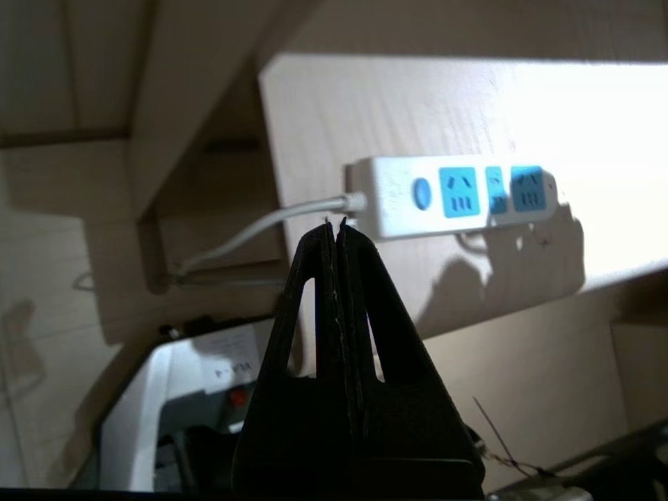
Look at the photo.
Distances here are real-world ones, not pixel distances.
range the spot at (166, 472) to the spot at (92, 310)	389 millimetres.
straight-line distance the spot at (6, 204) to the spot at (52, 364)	342 millimetres.
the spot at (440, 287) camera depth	362 millimetres.
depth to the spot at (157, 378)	728 millimetres.
